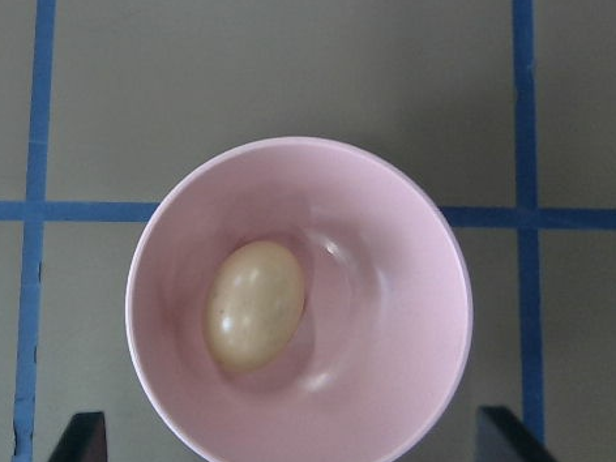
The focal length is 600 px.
I need to center on the bowl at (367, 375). Shift left or right?
Options: right | left
right
Lateral shift needed to align the end effector with the egg?
Left by 0.004 metres.
Using the camera on my hand, how far up or down is the egg from where I point?
Up by 0.007 metres.
The egg: still ahead of the fingertips after they advance 0.3 metres in the direction they face?
Options: Yes | No
No
How far must the end effector move forward until its tips are level with the bowl?
Options: 0.104 metres | 0.188 metres
0.104 metres
